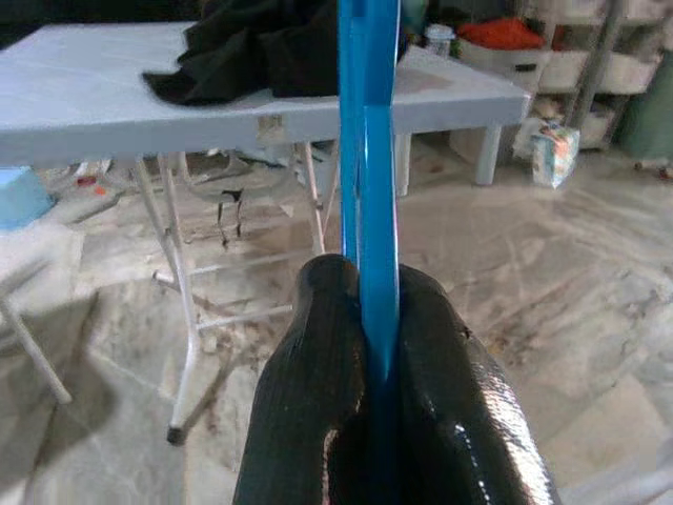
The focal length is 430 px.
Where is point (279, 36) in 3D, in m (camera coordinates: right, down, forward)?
(-0.070, -0.242, 0.485)

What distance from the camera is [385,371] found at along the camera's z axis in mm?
67

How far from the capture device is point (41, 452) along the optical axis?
89.1cm

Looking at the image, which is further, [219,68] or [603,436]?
[603,436]

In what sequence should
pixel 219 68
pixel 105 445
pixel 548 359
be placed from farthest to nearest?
pixel 548 359, pixel 105 445, pixel 219 68

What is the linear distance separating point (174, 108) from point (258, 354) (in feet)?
2.50

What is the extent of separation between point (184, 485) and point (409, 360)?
3.143 ft

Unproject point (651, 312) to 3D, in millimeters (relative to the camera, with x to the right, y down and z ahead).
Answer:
(914, 186, 1262)

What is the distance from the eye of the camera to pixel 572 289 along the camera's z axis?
1330 millimetres

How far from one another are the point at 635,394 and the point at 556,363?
0.18 m

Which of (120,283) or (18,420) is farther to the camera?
(120,283)

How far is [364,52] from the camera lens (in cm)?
8.1

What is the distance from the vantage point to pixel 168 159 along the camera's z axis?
90.1 centimetres

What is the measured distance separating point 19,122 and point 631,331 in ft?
4.64

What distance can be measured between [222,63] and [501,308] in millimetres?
1046

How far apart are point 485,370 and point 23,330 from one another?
1.15m

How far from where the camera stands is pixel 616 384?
1.05 meters

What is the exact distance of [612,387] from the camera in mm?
1042

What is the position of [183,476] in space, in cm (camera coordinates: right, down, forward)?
(-31.7, 45.5, 85.8)

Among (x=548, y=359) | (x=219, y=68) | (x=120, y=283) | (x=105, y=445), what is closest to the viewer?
(x=219, y=68)

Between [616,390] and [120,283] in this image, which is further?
[120,283]

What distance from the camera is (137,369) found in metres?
1.06

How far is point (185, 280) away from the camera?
96.1 cm
